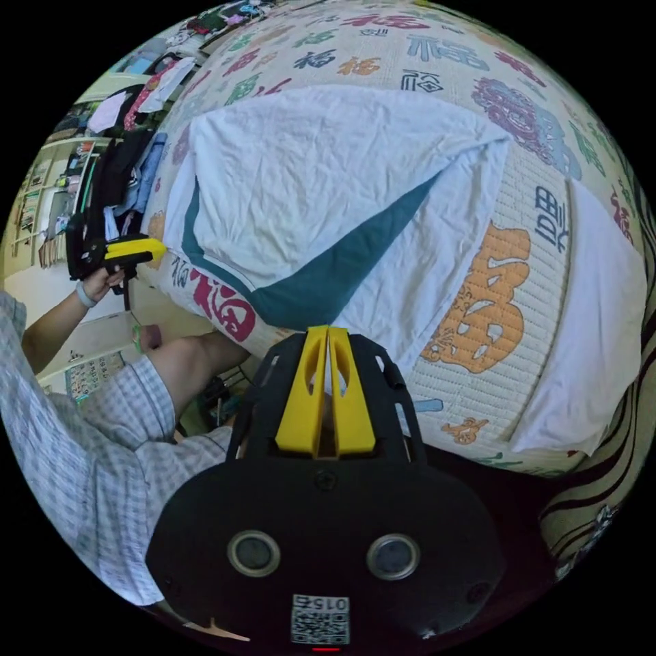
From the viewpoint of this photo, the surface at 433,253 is 14.0 cm away.
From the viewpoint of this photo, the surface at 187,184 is 23.5 cm away.
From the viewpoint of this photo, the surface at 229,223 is 21.2 cm away.
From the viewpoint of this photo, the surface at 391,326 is 17.0 cm away.
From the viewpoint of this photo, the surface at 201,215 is 23.1 cm away.
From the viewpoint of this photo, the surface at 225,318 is 25.9 cm away.
